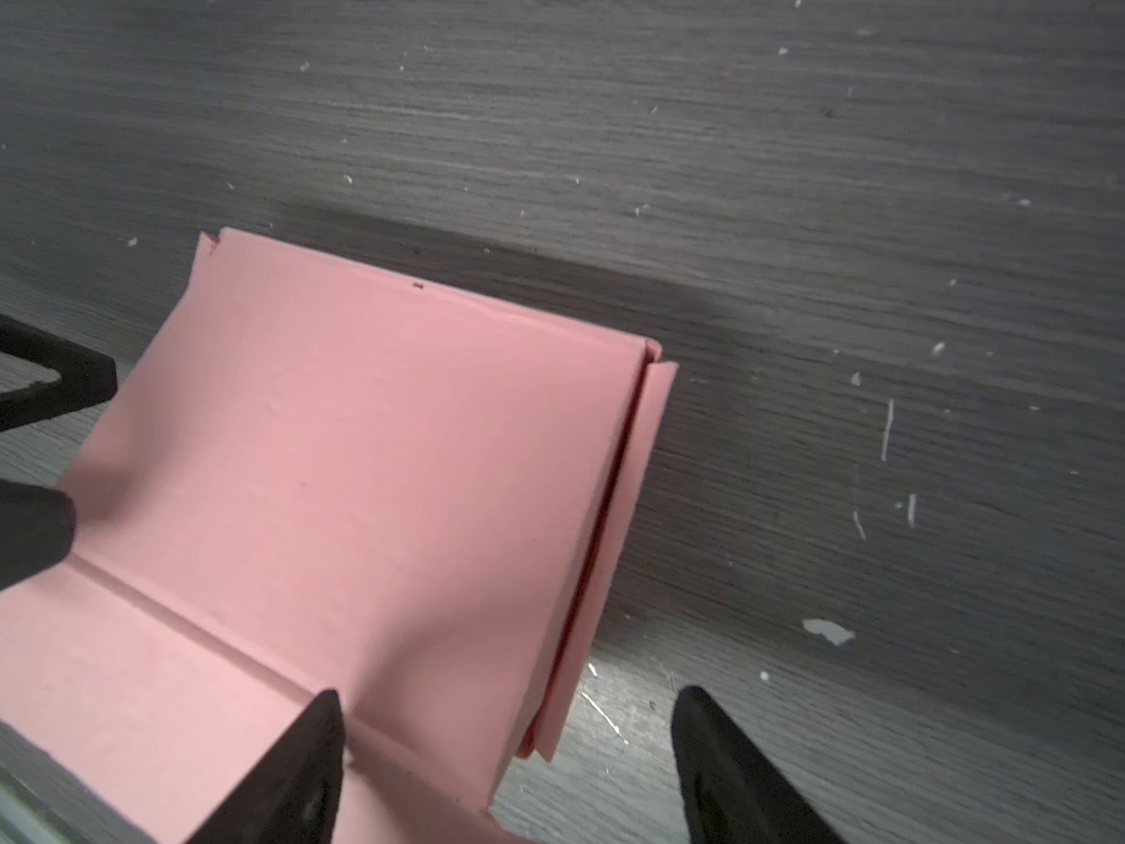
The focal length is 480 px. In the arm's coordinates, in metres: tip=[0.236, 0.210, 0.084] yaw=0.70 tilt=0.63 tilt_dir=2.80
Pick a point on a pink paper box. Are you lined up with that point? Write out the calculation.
Pink paper box: at (354, 477)
Where the gripper would land if it went straight down: (508, 709)
Error right in the image ≈ -0.043 m
Error up in the image ≈ 0.042 m
Image right, in the arm's axes = (cos(yaw), sin(yaw)) = (cos(0.70), sin(0.70)) = (0.765, 0.644)
Image up, in the arm's axes = (-sin(yaw), cos(yaw)) = (-0.644, 0.765)
Move = error right × image right + error up × image up = -0.043 × (0.765, 0.644) + 0.042 × (-0.644, 0.765) = (-0.060, 0.004) m
Goal = tip + move = (0.236, 0.210) + (-0.060, 0.004) = (0.176, 0.214) m
Length of the move = √((-0.060)² + 0.004²) = 0.060 m
Lined up (within 0.02 m)? 0.060 ≥ 0.02, so no
